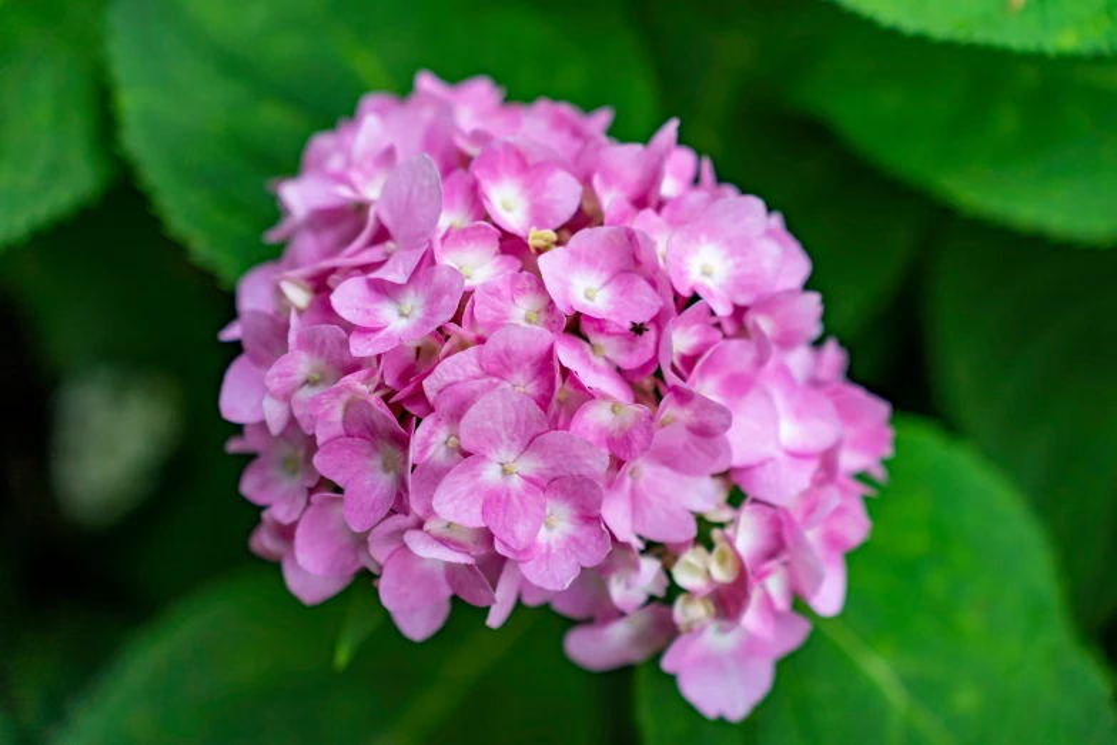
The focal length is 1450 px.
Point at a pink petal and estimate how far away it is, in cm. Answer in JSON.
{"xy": [619, 640], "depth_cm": 32.9}
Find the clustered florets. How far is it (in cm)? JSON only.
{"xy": [547, 387], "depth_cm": 29.3}
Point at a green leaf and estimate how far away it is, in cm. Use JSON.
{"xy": [305, 701], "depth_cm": 40.8}
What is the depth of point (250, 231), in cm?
39.7
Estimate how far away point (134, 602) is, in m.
0.510
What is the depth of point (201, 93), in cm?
40.2
